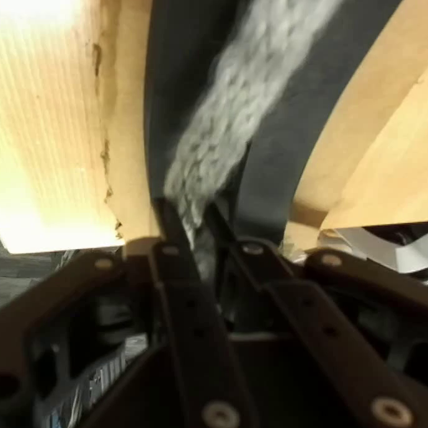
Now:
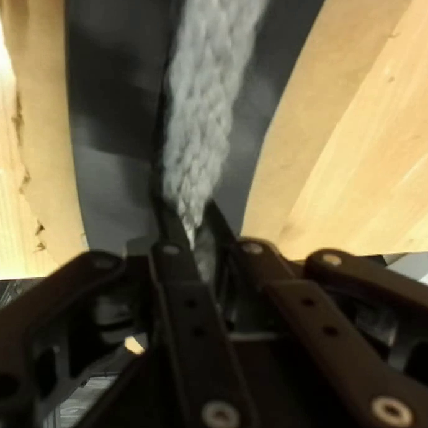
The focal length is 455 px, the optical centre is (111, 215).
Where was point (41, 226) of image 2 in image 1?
[121, 224]
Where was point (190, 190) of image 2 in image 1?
moved
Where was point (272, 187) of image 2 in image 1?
[316, 191]
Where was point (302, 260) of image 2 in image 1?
[352, 227]
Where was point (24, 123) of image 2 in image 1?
[112, 160]
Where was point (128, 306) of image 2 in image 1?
on the gripper
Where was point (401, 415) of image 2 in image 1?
on the gripper
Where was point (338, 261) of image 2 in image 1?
on the gripper
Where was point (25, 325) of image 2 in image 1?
on the gripper
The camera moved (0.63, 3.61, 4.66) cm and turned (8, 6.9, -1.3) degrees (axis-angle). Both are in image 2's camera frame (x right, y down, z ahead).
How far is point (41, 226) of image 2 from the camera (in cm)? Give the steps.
In image 1: (121, 224)
Lens distortion: small
Without the rotation = (121, 224) rotated by (-8, -6.9, 1.3) degrees = (65, 288)
Parallax in y = 288 - 226 = 62 px
Pixels from centre = 288 - 215 = 73 px
Depth = (focal length × move down - pixels from centre × move ahead) / parallax = (455 × 3.61 - 73 × 4.66) / 62 = (1642.55 - 340.18) / 62 = 1302.37 / 62 = 21.0 cm
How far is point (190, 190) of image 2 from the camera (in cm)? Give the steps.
In image 1: it moved, so can't triangulate
Depth ≈ 15.7 cm
